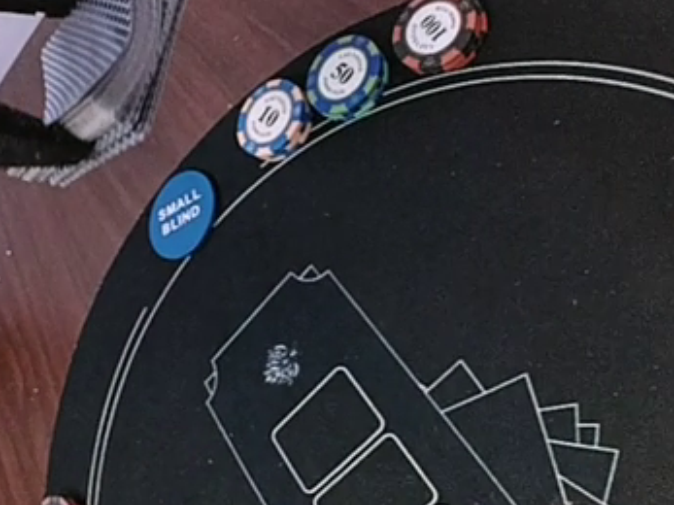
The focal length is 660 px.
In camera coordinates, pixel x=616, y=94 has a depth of 0.225 m.
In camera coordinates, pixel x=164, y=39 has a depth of 0.193 m.
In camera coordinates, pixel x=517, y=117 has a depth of 0.247 m.
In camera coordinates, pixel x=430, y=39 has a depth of 0.268 m.
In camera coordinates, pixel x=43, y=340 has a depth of 0.393 m.
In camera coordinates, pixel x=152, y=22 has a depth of 0.191 m.
